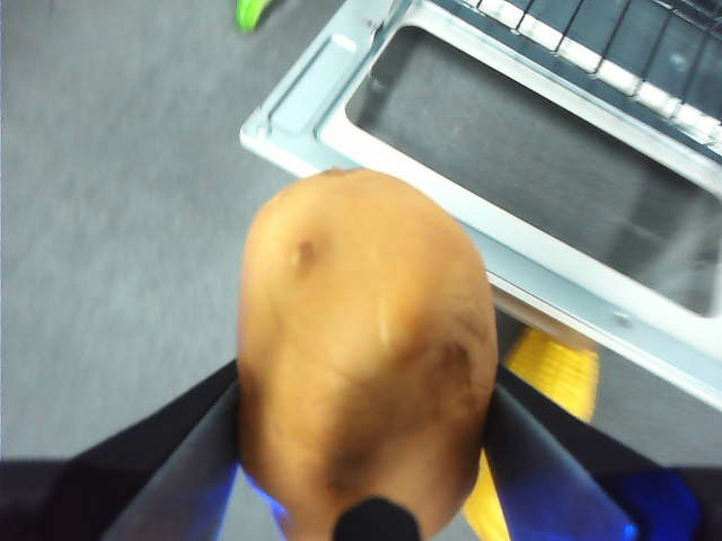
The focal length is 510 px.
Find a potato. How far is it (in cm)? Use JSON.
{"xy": [368, 349], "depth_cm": 8.5}
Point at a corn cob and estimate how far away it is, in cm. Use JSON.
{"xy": [546, 379], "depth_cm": 26.9}
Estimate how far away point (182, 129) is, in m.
0.31
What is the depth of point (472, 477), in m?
0.11
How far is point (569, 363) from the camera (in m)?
0.27
